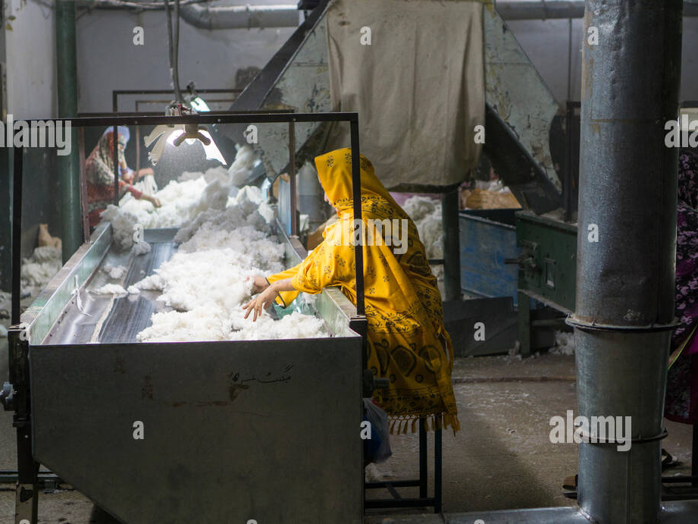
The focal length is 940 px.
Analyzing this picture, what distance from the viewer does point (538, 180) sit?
23.9ft

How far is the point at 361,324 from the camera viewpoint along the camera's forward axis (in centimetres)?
335

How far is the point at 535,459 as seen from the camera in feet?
16.9

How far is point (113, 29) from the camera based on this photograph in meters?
12.4

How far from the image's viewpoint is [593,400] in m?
3.37

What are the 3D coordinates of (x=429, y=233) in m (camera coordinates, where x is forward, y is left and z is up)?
(9.34, -0.80, 0.28)

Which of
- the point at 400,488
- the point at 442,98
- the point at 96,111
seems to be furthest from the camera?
the point at 96,111

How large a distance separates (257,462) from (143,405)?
42cm

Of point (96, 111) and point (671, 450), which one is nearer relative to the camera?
point (671, 450)

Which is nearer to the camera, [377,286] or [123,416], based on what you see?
[123,416]

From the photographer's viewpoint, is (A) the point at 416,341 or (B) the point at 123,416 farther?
(A) the point at 416,341

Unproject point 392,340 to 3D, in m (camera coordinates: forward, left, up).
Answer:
(3.86, -0.18, -0.32)

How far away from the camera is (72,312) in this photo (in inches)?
169

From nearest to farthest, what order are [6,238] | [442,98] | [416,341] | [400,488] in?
[416,341] < [400,488] < [442,98] < [6,238]

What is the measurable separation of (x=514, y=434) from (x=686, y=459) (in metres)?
0.97

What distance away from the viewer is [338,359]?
124 inches

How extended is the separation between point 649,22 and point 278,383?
1.73 metres

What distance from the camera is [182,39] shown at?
41.6 feet

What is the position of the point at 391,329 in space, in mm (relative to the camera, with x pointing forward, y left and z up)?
(3857, -174, -277)

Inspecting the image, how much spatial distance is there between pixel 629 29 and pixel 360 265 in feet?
4.05

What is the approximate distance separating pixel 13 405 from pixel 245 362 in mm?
758

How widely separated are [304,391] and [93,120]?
118 centimetres

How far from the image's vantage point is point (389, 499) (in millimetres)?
4356
